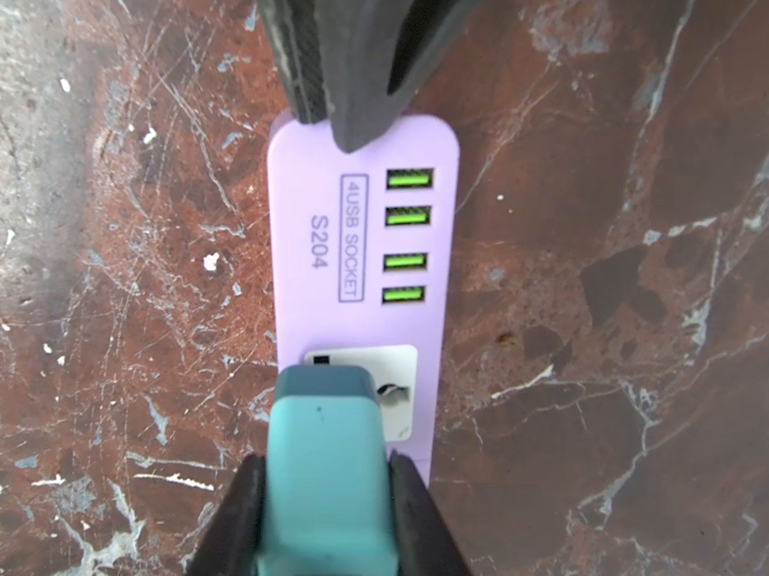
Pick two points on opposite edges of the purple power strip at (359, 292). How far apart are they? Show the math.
Real size ≈ 4.7 cm
Edges: (274, 287), (446, 299)
Size in the image = sqrt((446 - 274)^2 + (299 - 287)^2) = 172 px
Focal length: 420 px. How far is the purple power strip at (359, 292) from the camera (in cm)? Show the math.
Depth = focal length * real size / size in the image = 420 * 4.7 / 172 = 11.5 cm
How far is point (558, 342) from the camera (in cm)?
16.6
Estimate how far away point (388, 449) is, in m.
0.13
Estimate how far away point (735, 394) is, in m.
0.18
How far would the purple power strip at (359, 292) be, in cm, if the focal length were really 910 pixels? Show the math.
Depth = focal length * real size / size in the image = 910 * 4.7 / 172 = 24.9 cm
